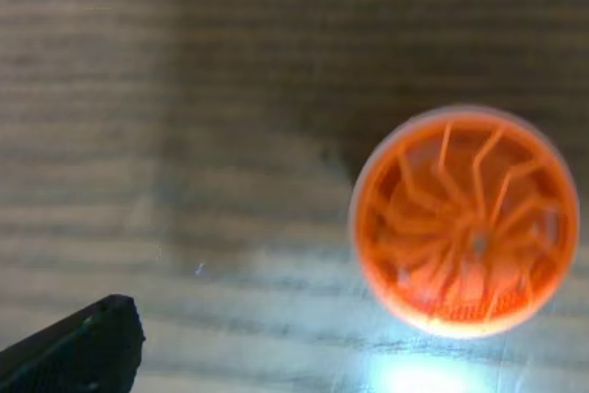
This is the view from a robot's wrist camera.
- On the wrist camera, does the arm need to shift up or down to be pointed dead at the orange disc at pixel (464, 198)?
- Up
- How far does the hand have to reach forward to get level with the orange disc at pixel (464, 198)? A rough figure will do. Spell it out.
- Two centimetres
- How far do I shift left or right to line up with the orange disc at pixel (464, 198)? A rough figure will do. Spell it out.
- Right: two centimetres
